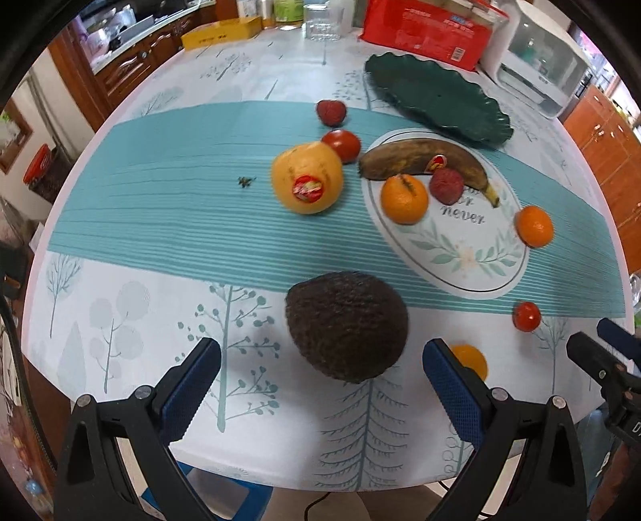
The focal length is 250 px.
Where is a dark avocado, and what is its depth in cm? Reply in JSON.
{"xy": [346, 325], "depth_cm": 11.4}
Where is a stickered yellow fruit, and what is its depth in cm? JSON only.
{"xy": [306, 178], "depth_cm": 14.9}
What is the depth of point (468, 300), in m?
0.176
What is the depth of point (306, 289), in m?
0.129
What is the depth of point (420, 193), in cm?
16.9
